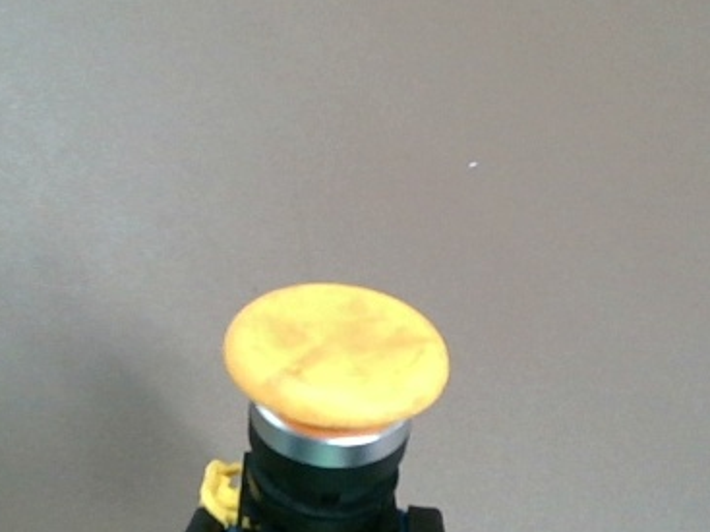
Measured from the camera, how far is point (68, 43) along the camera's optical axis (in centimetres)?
31.4

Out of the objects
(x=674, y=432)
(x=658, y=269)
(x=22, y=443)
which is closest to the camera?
(x=22, y=443)

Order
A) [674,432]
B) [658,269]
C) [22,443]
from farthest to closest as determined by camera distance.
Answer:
1. [658,269]
2. [674,432]
3. [22,443]

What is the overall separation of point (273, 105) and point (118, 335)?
4.50 inches

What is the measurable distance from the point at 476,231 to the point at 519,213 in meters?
0.021

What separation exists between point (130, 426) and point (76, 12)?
0.175 meters

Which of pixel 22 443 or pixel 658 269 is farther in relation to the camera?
pixel 658 269

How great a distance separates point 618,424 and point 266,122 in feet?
0.619

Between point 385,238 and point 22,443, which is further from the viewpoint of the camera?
point 385,238

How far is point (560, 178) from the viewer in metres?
0.326

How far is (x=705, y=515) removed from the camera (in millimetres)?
288

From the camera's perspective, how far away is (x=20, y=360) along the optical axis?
27.3cm

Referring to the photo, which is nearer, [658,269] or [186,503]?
[186,503]

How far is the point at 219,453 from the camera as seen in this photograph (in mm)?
272

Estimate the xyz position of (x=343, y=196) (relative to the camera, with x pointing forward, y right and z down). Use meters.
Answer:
(0.310, -0.005, -0.028)

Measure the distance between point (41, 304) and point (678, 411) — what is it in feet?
0.831

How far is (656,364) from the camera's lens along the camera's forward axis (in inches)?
12.02

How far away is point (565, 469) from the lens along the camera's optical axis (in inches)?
11.30

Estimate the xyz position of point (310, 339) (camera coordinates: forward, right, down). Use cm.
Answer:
(12.8, -0.8, 1.3)

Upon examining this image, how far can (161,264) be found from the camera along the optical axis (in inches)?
11.46

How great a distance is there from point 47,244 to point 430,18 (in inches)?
7.52

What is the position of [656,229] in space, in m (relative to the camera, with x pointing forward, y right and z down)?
(0.324, 0.131, -0.016)

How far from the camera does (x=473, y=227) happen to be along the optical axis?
313 mm
